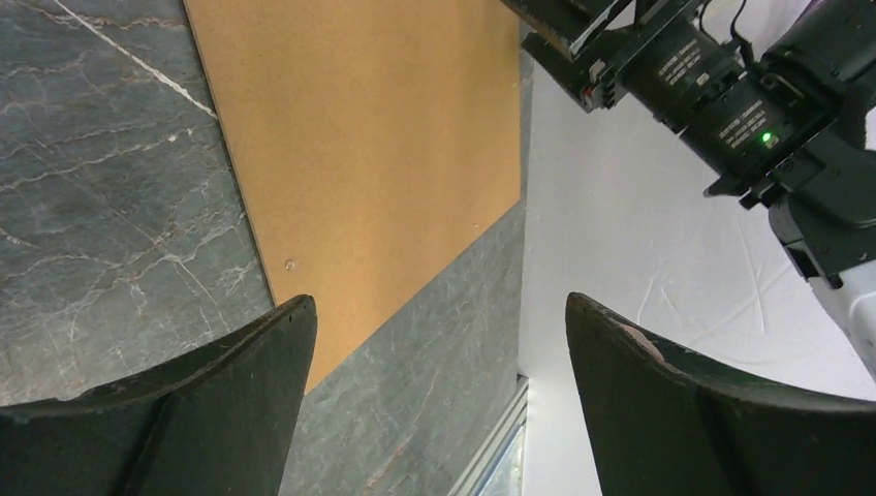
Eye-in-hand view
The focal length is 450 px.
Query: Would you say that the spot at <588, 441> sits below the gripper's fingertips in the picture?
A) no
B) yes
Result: B
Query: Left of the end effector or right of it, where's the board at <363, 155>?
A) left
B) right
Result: A
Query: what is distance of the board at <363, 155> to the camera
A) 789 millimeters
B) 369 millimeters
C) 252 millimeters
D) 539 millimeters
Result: C
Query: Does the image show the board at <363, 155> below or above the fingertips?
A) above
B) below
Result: A
